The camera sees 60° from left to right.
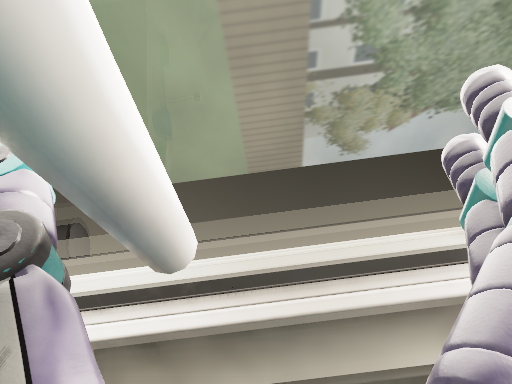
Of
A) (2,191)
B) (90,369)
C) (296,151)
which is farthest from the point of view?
(296,151)

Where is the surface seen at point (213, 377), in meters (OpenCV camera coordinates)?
(-0.055, 0.239, 0.576)

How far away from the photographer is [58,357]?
0.063m

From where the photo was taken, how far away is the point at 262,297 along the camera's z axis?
51.4cm

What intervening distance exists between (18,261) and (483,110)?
0.098 m

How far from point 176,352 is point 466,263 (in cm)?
37.9

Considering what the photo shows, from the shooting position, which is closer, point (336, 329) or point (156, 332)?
point (156, 332)

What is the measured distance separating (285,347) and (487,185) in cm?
52.5

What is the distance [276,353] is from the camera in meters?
0.583

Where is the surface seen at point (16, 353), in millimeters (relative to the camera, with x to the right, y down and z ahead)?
(-33, 22, 62)

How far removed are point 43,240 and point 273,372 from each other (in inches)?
21.46

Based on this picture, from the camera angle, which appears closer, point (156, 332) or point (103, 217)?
point (103, 217)

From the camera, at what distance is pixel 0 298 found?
6.9 centimetres

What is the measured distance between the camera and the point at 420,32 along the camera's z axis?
2535 mm

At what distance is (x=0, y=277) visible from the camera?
7.4 cm

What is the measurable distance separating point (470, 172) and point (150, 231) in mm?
77

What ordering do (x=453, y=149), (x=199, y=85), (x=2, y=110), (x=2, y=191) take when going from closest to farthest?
(x=2, y=110)
(x=2, y=191)
(x=453, y=149)
(x=199, y=85)

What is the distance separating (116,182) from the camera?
6.2cm

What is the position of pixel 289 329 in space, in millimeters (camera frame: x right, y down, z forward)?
(45, 183, 595)

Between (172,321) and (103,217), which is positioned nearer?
(103,217)

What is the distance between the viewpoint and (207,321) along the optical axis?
507 mm

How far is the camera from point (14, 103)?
0.139 feet

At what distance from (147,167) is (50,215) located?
0.038 meters
